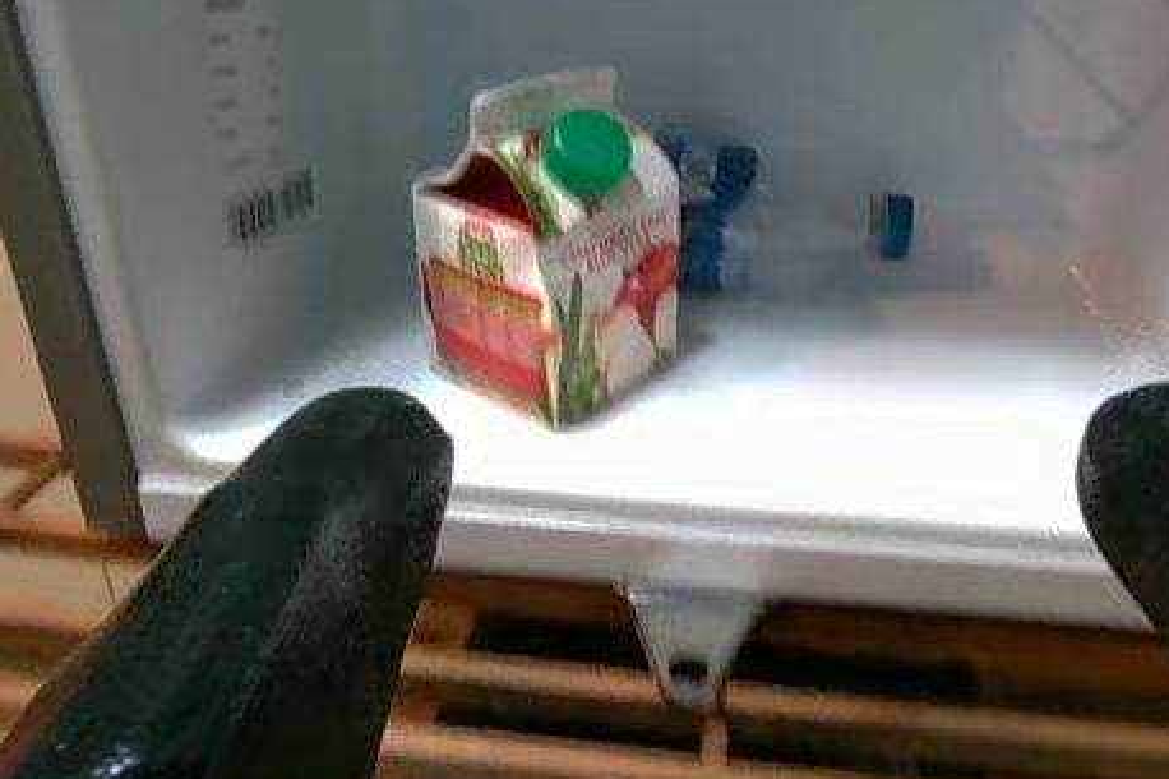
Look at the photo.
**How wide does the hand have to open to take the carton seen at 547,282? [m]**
~0.092 m

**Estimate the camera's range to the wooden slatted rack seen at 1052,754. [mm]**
~295 mm

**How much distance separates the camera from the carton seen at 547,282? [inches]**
~13.2 in

